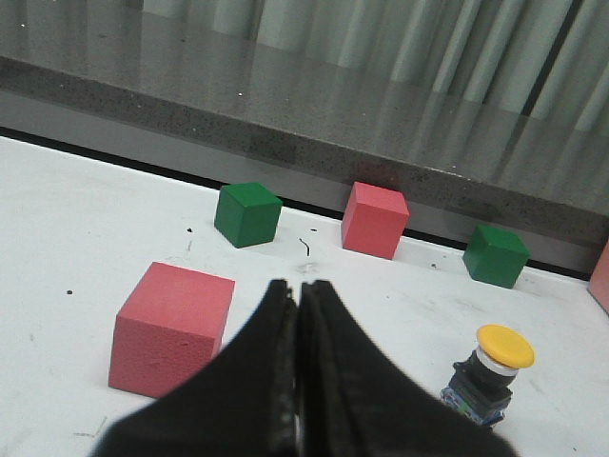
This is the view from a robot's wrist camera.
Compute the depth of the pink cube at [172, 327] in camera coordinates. 271 mm.
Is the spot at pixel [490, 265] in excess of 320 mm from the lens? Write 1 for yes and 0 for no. 1
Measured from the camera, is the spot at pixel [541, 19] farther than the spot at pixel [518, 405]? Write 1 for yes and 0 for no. 1
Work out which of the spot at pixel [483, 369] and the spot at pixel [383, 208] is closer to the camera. The closer one is the spot at pixel [483, 369].
